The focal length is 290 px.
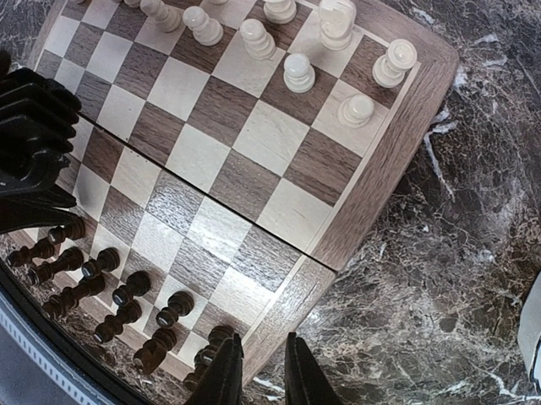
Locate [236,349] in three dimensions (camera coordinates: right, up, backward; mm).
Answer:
(-9, -49, -88)

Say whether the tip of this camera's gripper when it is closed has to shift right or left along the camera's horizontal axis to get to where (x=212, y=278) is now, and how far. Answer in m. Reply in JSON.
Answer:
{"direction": "left", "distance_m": 0.030}

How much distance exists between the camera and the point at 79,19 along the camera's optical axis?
15.4 cm

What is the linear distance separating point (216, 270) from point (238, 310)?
0.029 meters

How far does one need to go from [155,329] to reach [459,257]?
8.51 inches

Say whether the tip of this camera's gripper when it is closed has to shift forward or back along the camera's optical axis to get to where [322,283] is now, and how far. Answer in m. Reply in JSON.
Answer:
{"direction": "forward", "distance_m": 0.060}

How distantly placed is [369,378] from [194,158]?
8.06 inches

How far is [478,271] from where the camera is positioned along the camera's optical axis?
0.160 m

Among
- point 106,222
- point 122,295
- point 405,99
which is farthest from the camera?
point 106,222

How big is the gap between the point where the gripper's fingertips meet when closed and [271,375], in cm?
13.8

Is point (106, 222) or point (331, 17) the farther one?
point (106, 222)

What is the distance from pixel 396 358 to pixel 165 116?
23.0 centimetres

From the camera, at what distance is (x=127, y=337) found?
0.191 meters

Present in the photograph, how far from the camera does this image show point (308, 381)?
6.6 centimetres

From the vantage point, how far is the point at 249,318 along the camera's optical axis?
167 mm

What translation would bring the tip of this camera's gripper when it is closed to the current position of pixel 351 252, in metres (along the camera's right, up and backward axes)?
(0.047, 0.025, -0.055)

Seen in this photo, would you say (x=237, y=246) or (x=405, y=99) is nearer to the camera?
(x=405, y=99)

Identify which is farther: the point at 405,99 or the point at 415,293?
the point at 415,293

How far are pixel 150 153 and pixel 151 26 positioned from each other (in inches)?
3.18

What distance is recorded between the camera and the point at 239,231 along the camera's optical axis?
158mm

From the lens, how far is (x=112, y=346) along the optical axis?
0.753 feet

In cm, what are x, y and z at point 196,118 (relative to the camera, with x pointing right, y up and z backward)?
(-3.6, 4.6, -15.1)

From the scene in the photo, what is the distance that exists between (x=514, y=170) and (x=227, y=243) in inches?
7.71

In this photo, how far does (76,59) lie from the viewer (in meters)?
0.159

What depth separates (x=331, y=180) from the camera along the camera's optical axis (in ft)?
0.473

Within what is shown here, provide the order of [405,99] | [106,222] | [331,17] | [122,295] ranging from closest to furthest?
[331,17] < [405,99] < [122,295] < [106,222]

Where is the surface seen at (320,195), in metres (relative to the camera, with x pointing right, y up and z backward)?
(0.030, 0.004, -0.147)
